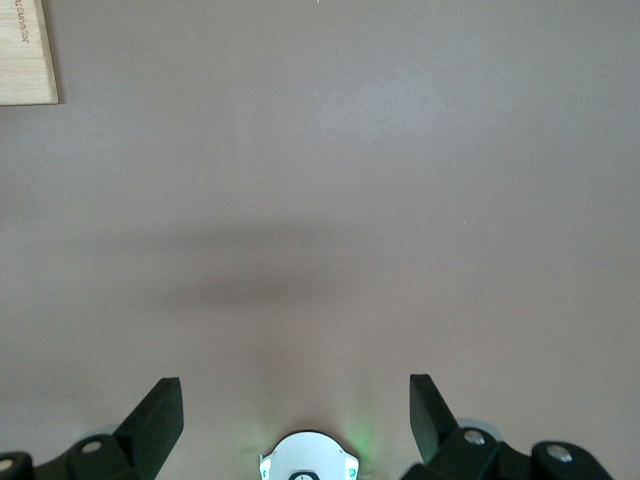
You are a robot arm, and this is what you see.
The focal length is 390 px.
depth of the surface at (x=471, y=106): 59.4 cm
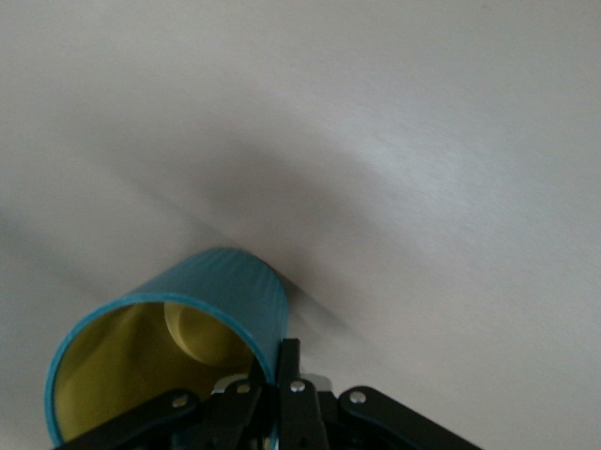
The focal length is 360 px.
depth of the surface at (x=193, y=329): 20.8 cm
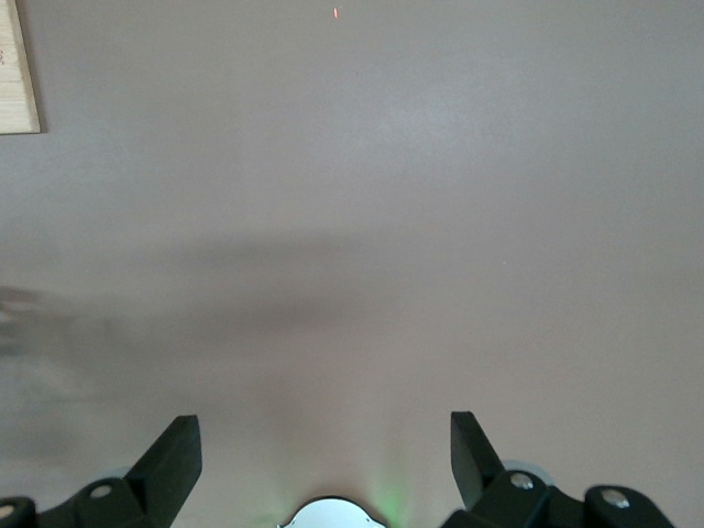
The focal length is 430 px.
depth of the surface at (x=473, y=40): 55.6 cm
